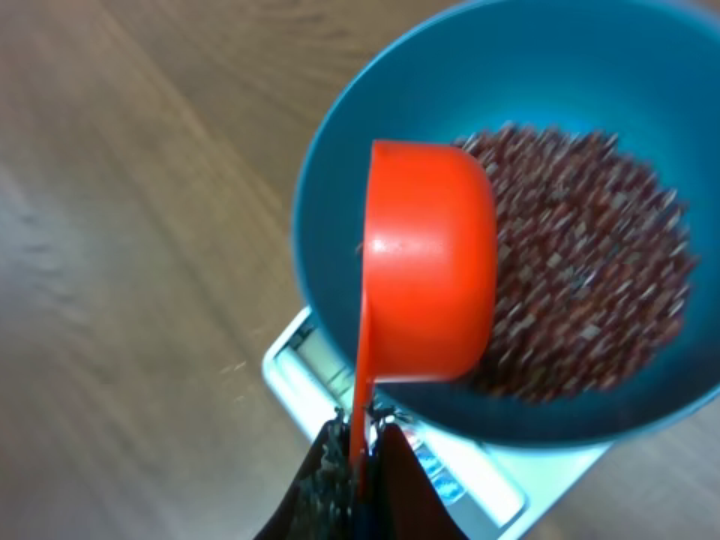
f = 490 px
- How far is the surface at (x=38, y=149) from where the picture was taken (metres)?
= 0.440
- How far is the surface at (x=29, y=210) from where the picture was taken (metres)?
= 0.419
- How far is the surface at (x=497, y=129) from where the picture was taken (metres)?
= 0.232
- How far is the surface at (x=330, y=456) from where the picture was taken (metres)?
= 0.076
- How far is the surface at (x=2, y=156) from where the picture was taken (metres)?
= 0.457
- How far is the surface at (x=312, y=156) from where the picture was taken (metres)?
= 0.196
